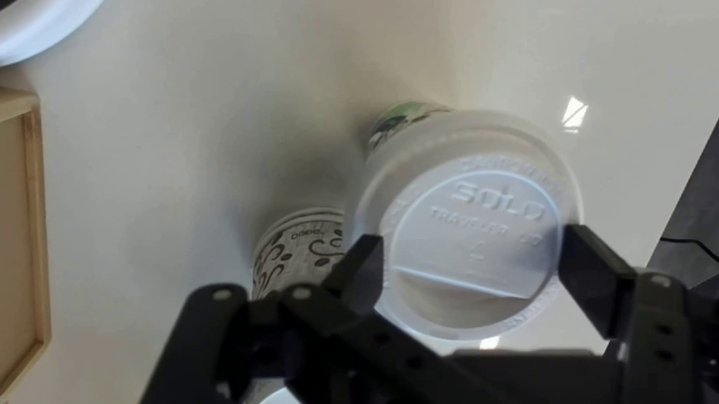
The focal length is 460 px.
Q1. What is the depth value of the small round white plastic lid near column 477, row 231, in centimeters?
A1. 15.8 cm

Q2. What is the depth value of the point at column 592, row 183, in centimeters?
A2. 28.9 cm

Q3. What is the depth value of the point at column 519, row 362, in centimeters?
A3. 9.2 cm

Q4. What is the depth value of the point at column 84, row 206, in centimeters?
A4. 27.7 cm

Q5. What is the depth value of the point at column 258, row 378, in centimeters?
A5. 11.7 cm

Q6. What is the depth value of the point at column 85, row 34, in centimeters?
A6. 23.8 cm

